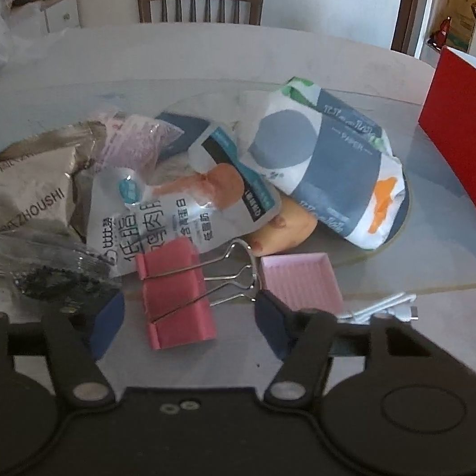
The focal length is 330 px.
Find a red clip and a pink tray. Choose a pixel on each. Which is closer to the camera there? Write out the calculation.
Red clip: pixel (176, 292), depth ≈ 15.4 cm
Pink tray: pixel (301, 280), depth ≈ 17.9 cm
Comparison: 15.4 < 17.9
Closer: red clip
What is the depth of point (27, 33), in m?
0.533
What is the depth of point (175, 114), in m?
0.323
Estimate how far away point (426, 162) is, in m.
0.277
